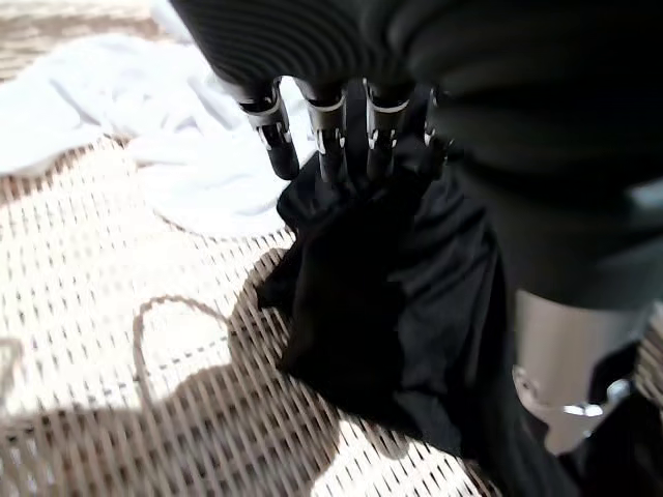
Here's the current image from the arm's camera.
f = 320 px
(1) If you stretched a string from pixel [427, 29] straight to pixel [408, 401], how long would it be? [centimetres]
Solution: About 16.6 centimetres.
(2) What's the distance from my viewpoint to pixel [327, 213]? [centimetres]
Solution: Roughly 19.9 centimetres from the viewpoint.
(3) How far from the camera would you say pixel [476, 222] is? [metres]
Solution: The camera is 0.218 metres from pixel [476, 222].
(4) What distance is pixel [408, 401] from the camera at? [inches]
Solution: That's 6.8 inches.
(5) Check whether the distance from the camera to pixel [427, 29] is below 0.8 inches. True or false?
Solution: false
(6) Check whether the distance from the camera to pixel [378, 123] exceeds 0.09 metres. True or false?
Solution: true
